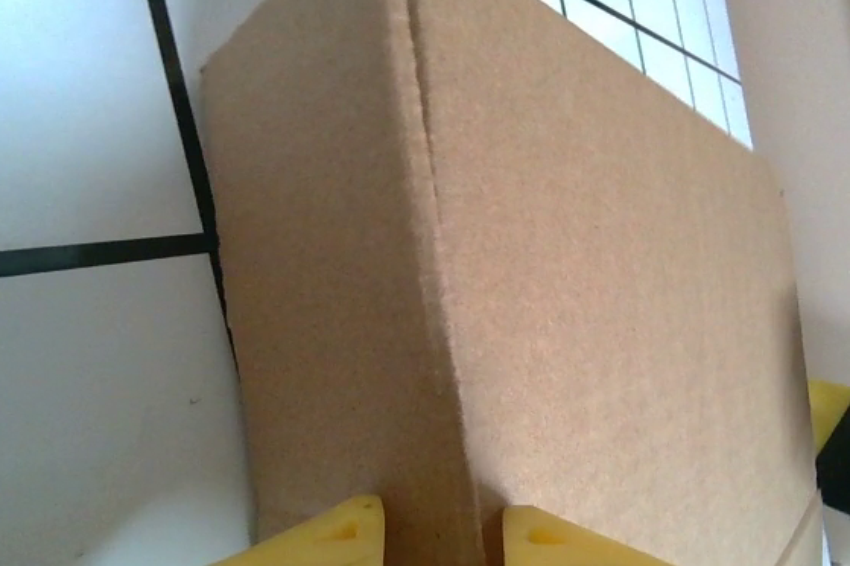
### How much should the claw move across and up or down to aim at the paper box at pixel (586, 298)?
3.0 cm to the right and 2.1 cm up.

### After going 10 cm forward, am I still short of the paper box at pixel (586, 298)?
no

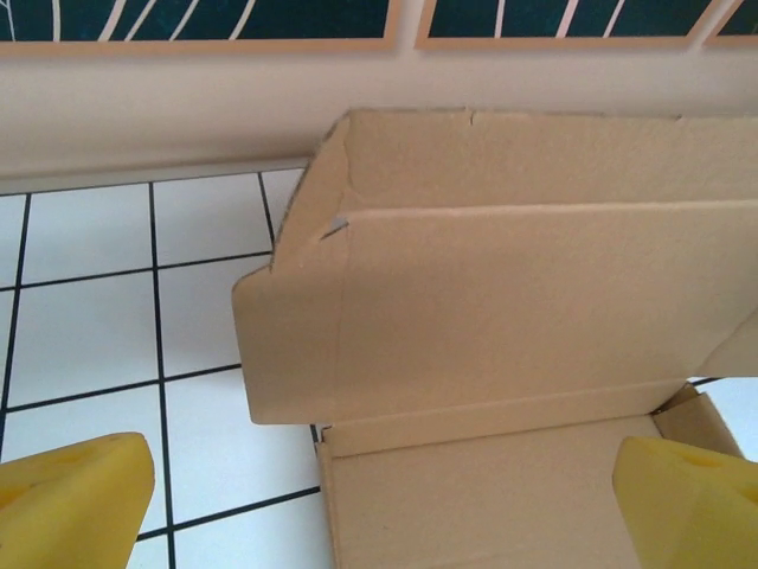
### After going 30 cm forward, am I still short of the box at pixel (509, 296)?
no

